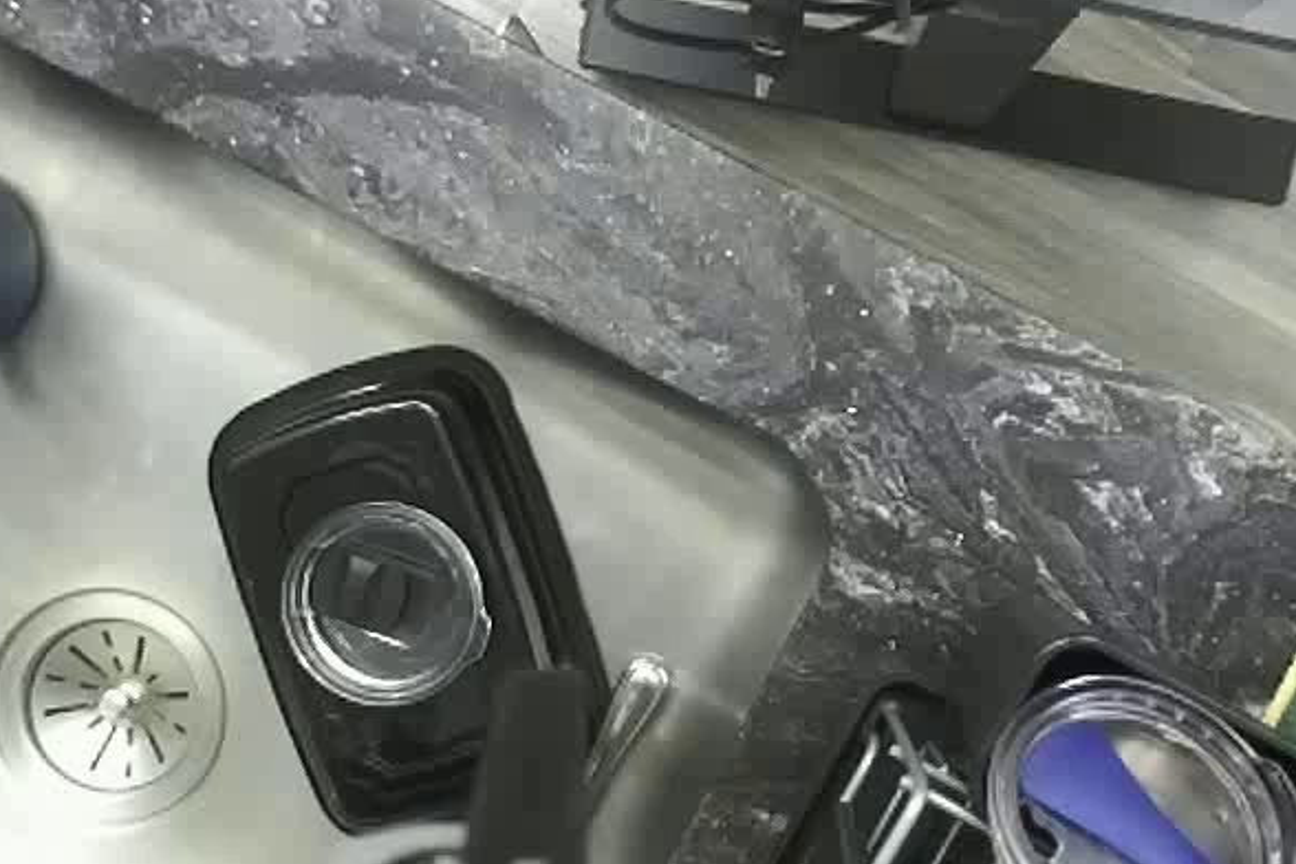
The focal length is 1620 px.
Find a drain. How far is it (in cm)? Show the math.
Pixel: (102, 679)
Edges: (7, 644), (214, 756)
Apparent span = √((214 - 7)² + (756 - 644)²) = 235 px
Actual span ≈ 11.3 cm
Distance = focal length × actual span / apparent span = 1620 × 11.3 / 235 = 77.9 cm
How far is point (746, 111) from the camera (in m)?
1.405
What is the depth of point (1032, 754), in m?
0.467
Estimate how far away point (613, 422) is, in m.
0.755
